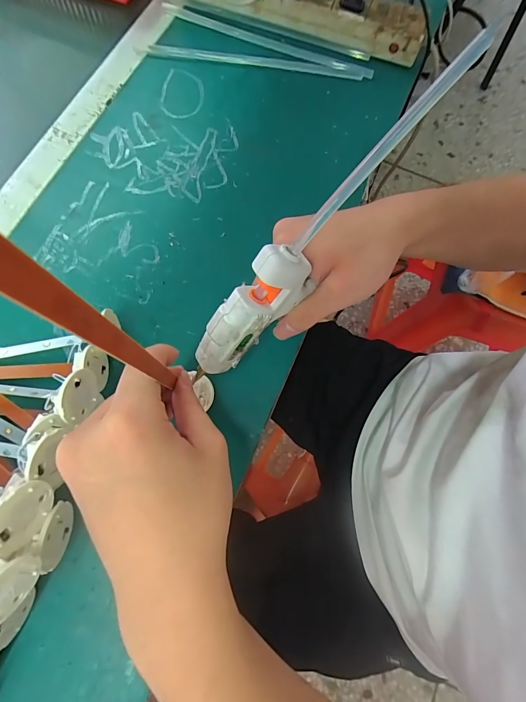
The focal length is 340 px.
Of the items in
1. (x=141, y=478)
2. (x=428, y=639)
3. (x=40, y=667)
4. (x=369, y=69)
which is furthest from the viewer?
(x=369, y=69)

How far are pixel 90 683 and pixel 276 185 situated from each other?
0.452 meters

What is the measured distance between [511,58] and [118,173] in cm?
200.2

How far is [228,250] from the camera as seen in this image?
0.340m

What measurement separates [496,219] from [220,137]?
11.32 inches

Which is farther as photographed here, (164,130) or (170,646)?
(164,130)

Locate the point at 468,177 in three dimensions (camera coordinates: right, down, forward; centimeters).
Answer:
(80.8, -68.3, 128.5)

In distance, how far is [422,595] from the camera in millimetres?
303

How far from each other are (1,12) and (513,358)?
754mm

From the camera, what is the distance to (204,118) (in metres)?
0.375

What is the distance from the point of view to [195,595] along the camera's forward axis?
151 mm

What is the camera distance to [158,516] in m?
0.152

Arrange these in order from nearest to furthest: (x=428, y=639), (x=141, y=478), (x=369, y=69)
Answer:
(x=141, y=478) → (x=428, y=639) → (x=369, y=69)

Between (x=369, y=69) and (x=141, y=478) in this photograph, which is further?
(x=369, y=69)

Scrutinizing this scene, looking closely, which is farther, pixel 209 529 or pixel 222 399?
pixel 222 399

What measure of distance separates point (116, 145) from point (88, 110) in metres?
0.065

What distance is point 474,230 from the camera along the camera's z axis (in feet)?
0.921

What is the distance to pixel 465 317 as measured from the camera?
2.051 feet

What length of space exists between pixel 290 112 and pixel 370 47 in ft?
0.419

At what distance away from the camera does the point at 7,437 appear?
0.269 m

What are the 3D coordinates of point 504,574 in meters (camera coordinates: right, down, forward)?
(0.170, 0.156, 0.241)

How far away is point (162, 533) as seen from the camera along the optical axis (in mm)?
152

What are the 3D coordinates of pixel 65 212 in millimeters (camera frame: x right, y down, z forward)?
(-197, -140, 341)
